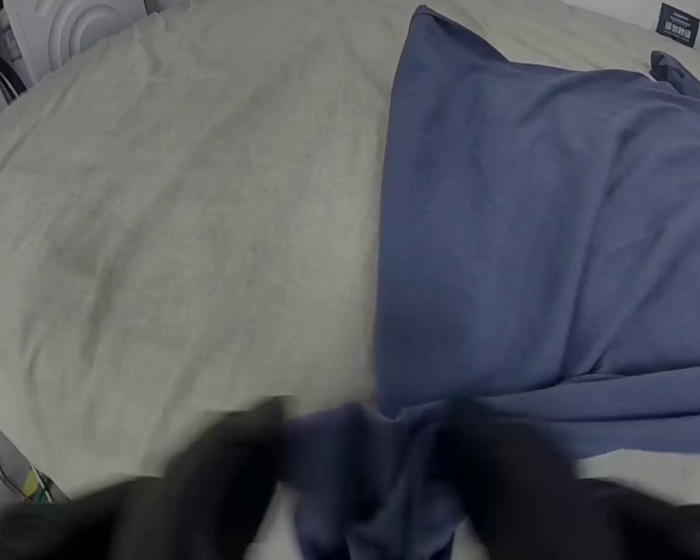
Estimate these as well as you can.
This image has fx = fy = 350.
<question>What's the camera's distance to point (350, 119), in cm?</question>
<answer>That's 24.8cm.</answer>
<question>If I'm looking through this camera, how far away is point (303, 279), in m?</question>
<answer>Somewhere near 0.172m.</answer>
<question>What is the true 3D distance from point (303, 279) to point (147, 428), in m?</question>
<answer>Around 0.107m.</answer>
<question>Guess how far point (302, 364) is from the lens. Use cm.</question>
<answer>That's 14.9cm.</answer>
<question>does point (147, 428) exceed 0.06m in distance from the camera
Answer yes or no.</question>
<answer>Yes.</answer>
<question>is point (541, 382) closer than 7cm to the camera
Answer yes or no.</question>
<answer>No.</answer>
